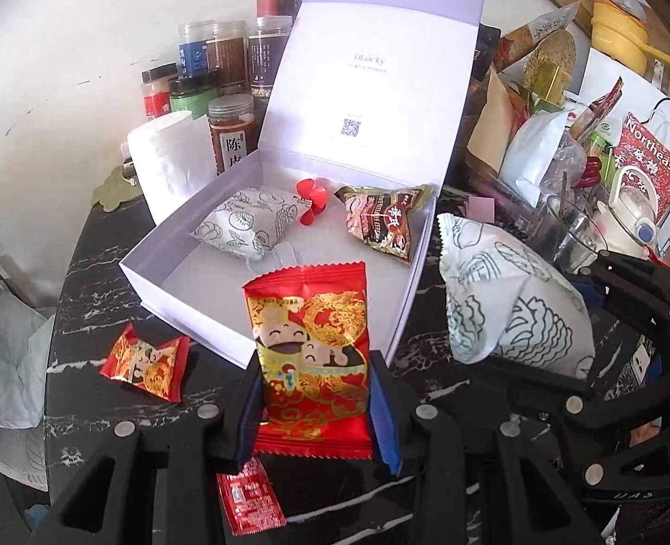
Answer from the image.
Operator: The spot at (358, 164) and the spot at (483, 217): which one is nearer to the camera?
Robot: The spot at (358, 164)
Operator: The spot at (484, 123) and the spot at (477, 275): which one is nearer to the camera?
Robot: The spot at (477, 275)
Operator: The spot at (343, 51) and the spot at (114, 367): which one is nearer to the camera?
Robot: The spot at (114, 367)
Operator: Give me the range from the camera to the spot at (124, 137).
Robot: 37.8cm
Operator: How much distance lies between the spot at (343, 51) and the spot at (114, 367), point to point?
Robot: 39.3cm
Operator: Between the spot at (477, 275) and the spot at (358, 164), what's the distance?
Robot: 24.7cm
